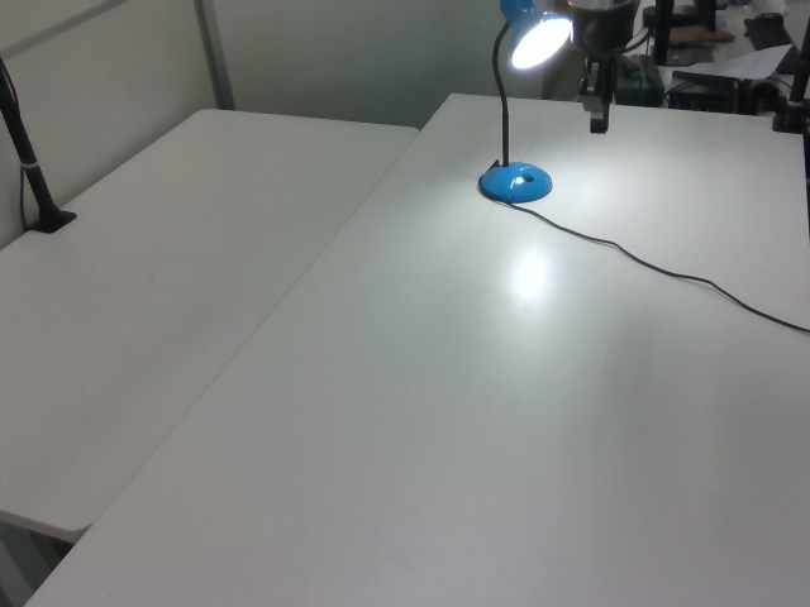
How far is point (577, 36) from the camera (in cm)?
95.2
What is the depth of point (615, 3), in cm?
90.0
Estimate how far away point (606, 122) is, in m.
1.04
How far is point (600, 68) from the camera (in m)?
0.95
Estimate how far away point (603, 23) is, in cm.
92.2
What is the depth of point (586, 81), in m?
1.00
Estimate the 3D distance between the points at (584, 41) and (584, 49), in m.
0.01
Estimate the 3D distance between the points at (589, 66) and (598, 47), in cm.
2.6
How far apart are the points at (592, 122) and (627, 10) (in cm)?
15.5
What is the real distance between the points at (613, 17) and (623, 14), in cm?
1.3
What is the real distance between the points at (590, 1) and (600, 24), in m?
0.03
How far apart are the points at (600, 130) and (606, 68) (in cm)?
9.2
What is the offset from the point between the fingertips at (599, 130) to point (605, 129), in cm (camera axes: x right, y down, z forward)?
0.5, 0.1, -1.3
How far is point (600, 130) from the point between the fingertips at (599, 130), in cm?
1.7
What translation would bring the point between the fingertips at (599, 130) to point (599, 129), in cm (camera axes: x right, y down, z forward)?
-0.4, 0.2, -1.7
